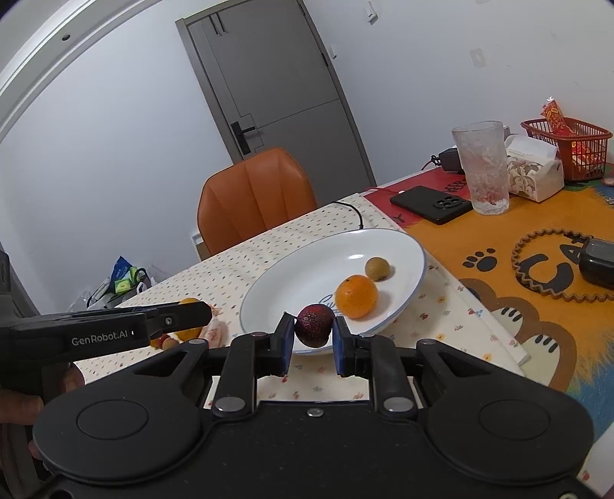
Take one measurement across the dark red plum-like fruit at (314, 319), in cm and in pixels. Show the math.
Real span ≈ 2.2 cm
Opposite edges: (308, 347), (318, 303)
Span in the image = √((318 − 308)² + (347 − 303)²) = 45 px
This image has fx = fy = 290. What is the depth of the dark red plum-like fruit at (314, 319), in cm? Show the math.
Depth = focal length × real span ÷ span in the image = 290 × 2.2 ÷ 45 = 14.2 cm
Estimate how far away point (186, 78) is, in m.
1.533
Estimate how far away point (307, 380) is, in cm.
23.0
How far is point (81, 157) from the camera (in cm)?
153.4
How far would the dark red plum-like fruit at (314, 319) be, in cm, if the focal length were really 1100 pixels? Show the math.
Depth = focal length × real span ÷ span in the image = 1100 × 2.2 ÷ 45 = 53.8 cm
